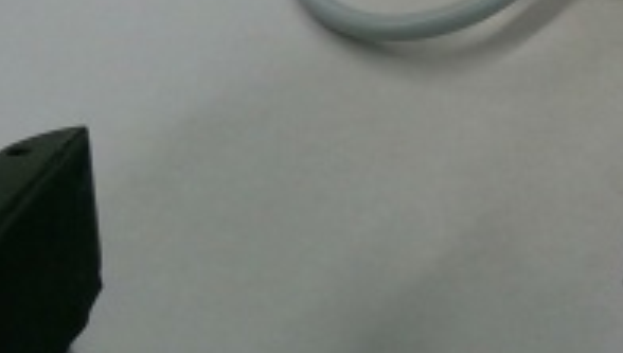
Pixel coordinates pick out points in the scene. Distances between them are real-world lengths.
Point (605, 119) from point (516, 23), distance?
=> around 3.5 cm
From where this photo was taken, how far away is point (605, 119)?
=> around 16.7 cm
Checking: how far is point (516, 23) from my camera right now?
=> around 18.2 cm
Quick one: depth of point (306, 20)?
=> around 19.5 cm
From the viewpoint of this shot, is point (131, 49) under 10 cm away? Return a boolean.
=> false
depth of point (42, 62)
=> around 20.6 cm
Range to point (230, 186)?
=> around 17.7 cm
